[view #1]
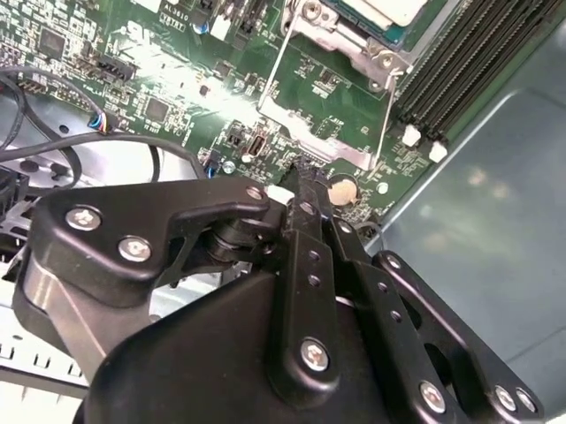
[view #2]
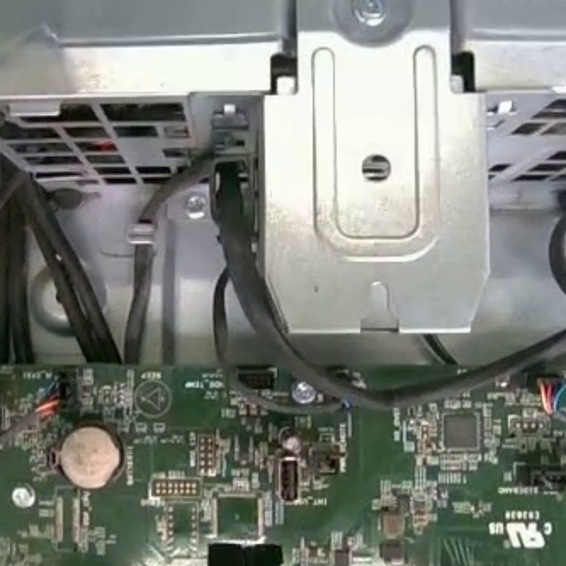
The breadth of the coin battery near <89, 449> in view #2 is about 0.021 metres.
